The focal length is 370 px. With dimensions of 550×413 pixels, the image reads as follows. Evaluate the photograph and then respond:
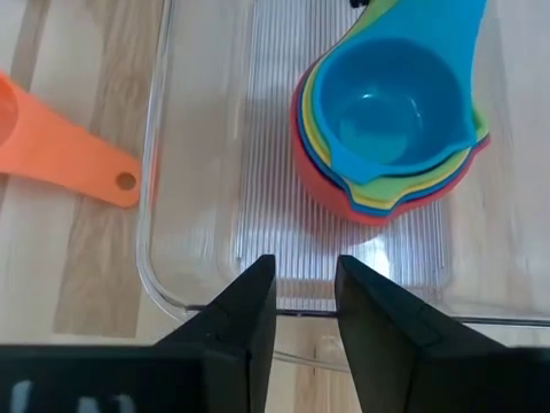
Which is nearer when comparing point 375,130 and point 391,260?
point 375,130

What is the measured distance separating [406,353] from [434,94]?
139mm

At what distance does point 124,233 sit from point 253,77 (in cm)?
12.9

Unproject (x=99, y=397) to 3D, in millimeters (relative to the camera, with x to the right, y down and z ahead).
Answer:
(-17, 18, 35)

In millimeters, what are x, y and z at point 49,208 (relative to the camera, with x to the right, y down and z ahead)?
(-138, 1, 227)

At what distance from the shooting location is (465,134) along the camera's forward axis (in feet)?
0.51

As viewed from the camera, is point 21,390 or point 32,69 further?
point 32,69

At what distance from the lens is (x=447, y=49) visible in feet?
0.53

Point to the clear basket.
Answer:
(542, 252)

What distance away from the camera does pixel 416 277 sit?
0.706 feet

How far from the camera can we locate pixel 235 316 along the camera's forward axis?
6.9cm

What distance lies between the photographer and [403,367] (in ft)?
0.20

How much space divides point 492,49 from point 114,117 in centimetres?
25.7

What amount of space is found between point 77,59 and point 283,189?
16.8cm

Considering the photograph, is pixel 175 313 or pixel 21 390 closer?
pixel 21 390

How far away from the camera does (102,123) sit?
24.0 centimetres

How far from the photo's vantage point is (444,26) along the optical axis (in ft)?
0.53

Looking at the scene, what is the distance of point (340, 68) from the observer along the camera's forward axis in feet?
0.55
